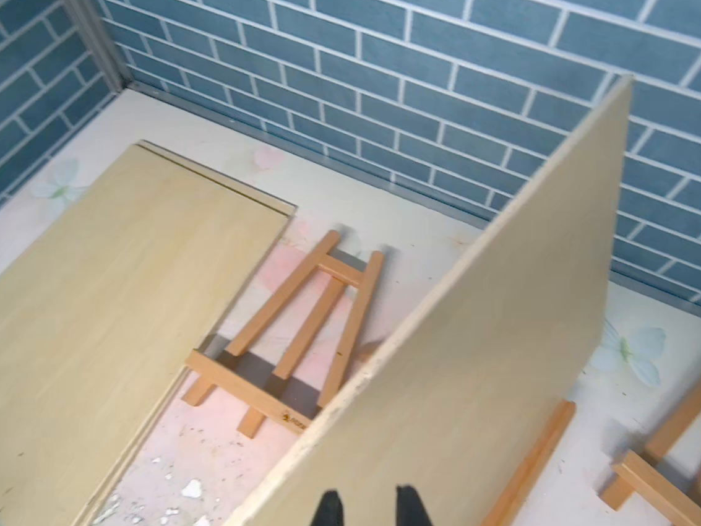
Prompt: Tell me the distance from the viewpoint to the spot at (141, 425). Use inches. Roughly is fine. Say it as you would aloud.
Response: nineteen inches

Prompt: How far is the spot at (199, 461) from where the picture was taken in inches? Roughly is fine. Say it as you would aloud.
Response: nineteen inches

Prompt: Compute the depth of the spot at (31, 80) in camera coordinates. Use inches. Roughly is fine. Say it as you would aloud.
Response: twenty-six inches

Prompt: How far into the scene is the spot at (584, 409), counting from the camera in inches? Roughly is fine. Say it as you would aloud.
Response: twenty inches

